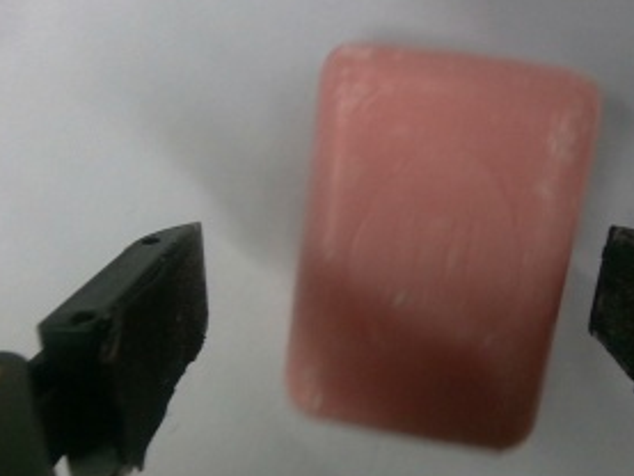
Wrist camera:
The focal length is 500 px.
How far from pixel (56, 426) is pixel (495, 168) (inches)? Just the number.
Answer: 3.1
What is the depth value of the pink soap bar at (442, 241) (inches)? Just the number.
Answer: 3.6
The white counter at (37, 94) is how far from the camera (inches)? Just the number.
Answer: 5.2
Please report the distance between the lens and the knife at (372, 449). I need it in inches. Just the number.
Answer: Not in view.
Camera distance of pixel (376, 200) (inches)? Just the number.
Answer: 3.7
